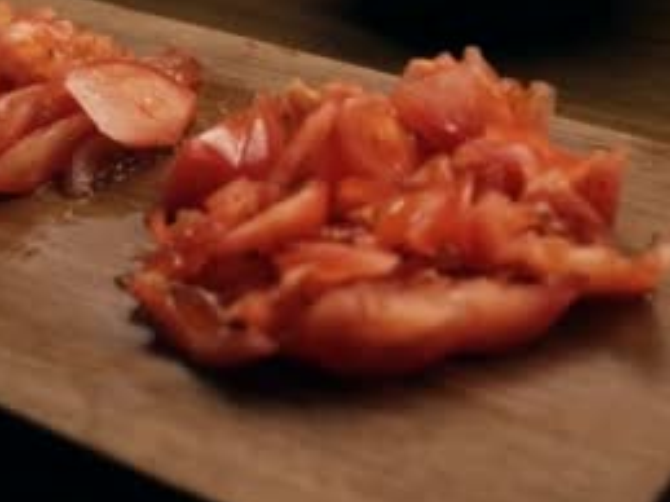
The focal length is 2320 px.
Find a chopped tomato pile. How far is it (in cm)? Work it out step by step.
Position in the image: (384, 226)
Edge pixels: (125, 278), (616, 200)
Size in the image = √((616 - 125)² + (278 - 200)²) = 497 px
Physical size ≈ 17.0 cm
Depth = focal length · physical size / size in the image = 2320 · 17.0 / 497 = 79.4 cm
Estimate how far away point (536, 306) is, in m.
0.767
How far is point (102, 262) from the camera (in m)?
0.829
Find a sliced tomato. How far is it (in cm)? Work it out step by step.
Position in the image: (420, 322)
Edge pixels: (283, 340), (575, 298)
Size in the image = √((575 - 283)² + (340 - 298)²) = 295 px
Physical size ≈ 9.6 cm
Depth = focal length · physical size / size in the image = 2320 · 9.6 / 295 = 75.5 cm
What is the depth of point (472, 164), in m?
0.814
